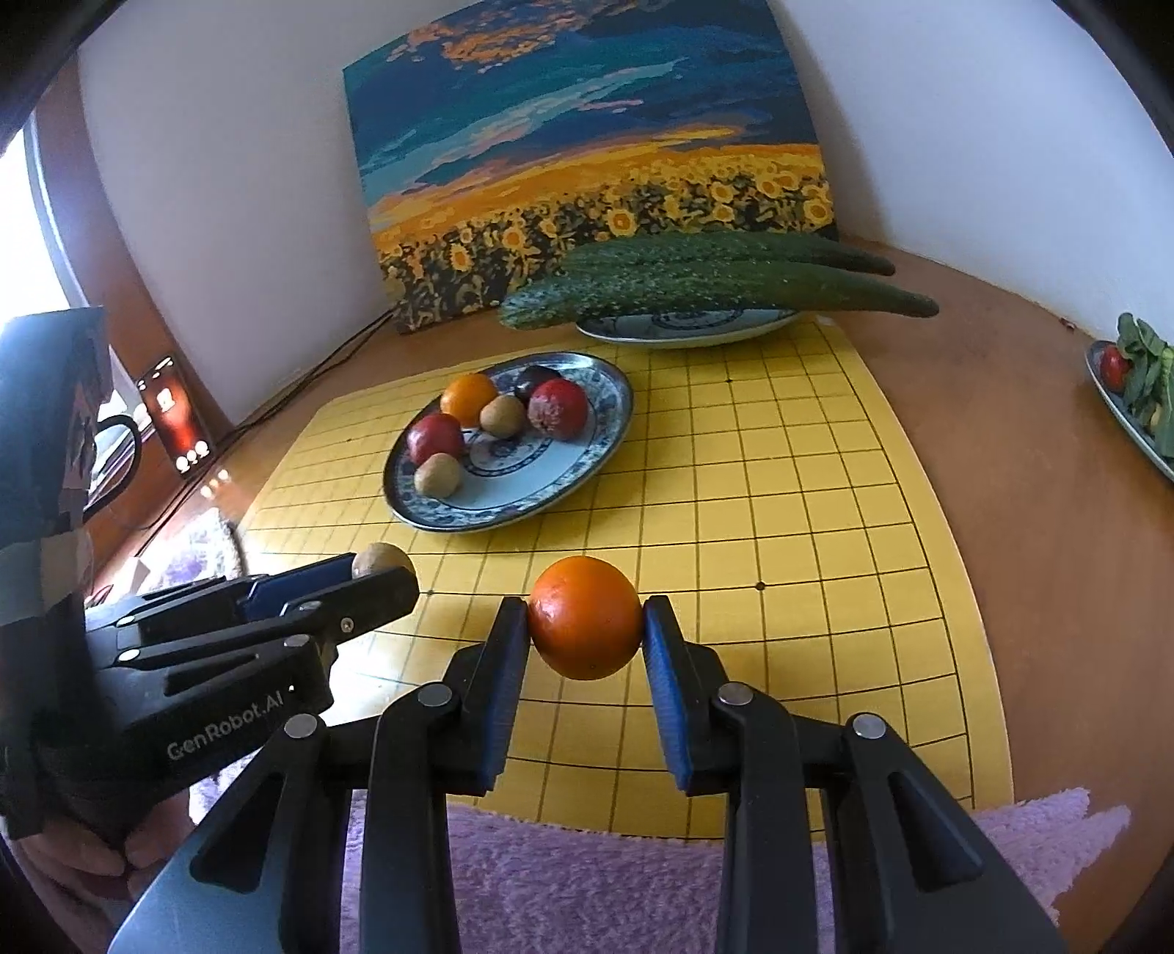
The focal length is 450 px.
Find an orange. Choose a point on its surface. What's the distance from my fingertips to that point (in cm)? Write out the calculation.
Where the fingertips would meet: pixel (593, 616), depth ~ 12.9 cm
Orange: pixel (585, 607), depth ~ 11.0 cm
Ahead = object depth - fingertip depth = 11.0 - 12.9 = -1.9 cm
Right of the fingertips ~ -0.2 cm
Down from the fingertips ~ -0.8 cm
Straight-line distance = sqrt(ahead**2 + right**2 + down**2) = sqrt((-1.9)**2 + (-0.2)**2 + (-0.8)**2) = 2.1 cm
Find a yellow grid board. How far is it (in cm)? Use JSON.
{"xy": [764, 492], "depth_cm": 18.8}
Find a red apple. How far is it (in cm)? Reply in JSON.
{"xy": [438, 432], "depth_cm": 23.4}
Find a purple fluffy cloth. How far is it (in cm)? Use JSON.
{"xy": [552, 879], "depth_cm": 9.1}
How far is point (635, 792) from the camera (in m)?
0.119
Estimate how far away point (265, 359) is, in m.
0.483
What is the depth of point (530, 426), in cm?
25.8
